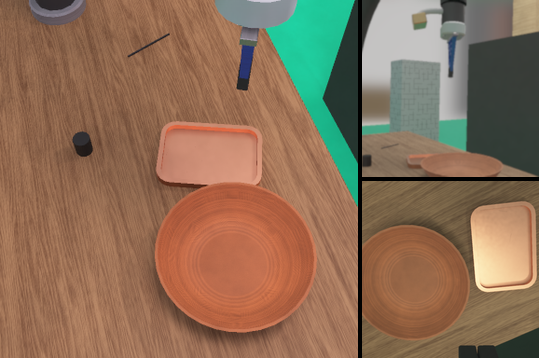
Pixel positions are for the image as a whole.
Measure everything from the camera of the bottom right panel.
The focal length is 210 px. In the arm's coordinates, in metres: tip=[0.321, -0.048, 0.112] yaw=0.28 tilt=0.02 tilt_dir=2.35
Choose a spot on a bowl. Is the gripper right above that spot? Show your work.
Bowl: at (410, 282)
Going straight down, the gripper lands at: (462, 273)
Error right in the image ~ -0.085 m
Error up in the image ~ -0.021 m
Image right, in the arm's axes = (cos(yaw), sin(yaw)) = (cos(0.28), sin(0.28)) = (0.961, 0.276)
Image up, in the arm's axes = (-sin(yaw), cos(yaw)) = (-0.276, 0.961)
Move = error right * image right + error up * image up = -0.085 * (0.961, 0.276) + (-0.021) * (-0.276, 0.961) = (-0.076, -0.044) m
New position = tip + move = (0.321, -0.048) + (-0.076, -0.044) = (0.245, -0.092) m
Length of the move = sqrt((-0.076)**2 + (-0.044)**2) = 0.088 m
Lined up (within 0.02 m)? 0.088 >= 0.02, so no
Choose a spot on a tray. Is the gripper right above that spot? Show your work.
Tray: at (504, 246)
Going straight down, the gripper lands at: (462, 273)
Error right in the image ~ 0.069 m
Error up in the image ~ 0.036 m
Image right, in the arm's axes = (cos(yaw), sin(yaw)) = (cos(0.28), sin(0.28)) = (0.961, 0.276)
Image up, in the arm's axes = (-sin(yaw), cos(yaw)) = (-0.276, 0.961)
Move = error right * image right + error up * image up = 0.069 * (0.961, 0.276) + 0.036 * (-0.276, 0.961) = (0.056, 0.054) m
New position = tip + move = (0.321, -0.048) + (0.056, 0.054) = (0.377, 0.006) m
Length of the move = sqrt(0.056**2 + 0.054**2) = 0.078 m
Lined up (within 0.02 m)? 0.078 >= 0.02, so no
